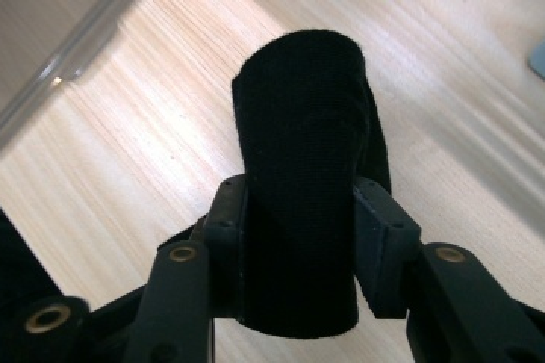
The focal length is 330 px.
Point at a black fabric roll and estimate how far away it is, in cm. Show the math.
Position in the image: (311, 139)
Edge pixels: (307, 30), (317, 336)
Size in pixels = √((317 - 307)² + (336 - 30)²) = 306 px
Actual size ≈ 8.3 cm
Depth = focal length · actual size / size in pixels = 330 · 8.3 / 306 = 9.0 cm
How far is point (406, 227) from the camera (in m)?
0.070
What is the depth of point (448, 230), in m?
0.140
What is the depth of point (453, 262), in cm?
6.6
